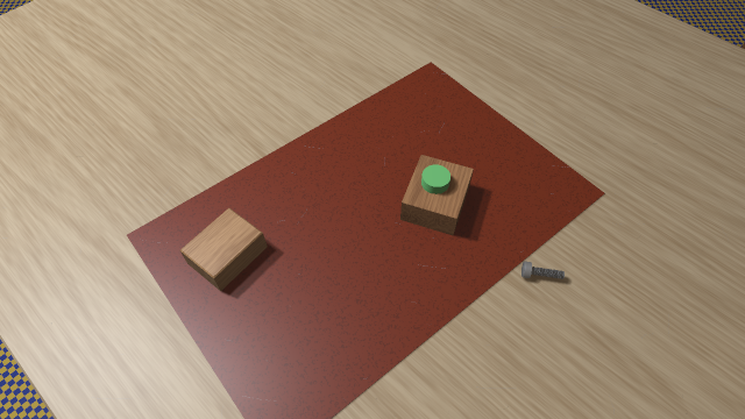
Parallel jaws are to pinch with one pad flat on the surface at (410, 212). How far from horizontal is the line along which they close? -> 0 deg.
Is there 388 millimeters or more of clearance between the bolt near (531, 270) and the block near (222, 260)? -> Nope.
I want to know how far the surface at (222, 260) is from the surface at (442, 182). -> 215 millimeters.
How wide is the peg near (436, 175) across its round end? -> 27 millimeters.
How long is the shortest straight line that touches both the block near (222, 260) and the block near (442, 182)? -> 133 millimeters.
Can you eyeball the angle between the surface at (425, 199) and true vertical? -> 89 deg.
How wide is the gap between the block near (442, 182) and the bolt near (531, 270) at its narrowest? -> 70 millimeters.
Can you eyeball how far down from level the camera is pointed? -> 55 deg.
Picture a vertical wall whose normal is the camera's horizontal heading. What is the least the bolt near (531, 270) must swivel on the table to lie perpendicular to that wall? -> 80 deg.
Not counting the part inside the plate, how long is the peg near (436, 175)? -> 11 millimeters.
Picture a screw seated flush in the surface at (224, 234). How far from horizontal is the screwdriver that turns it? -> 90 deg.
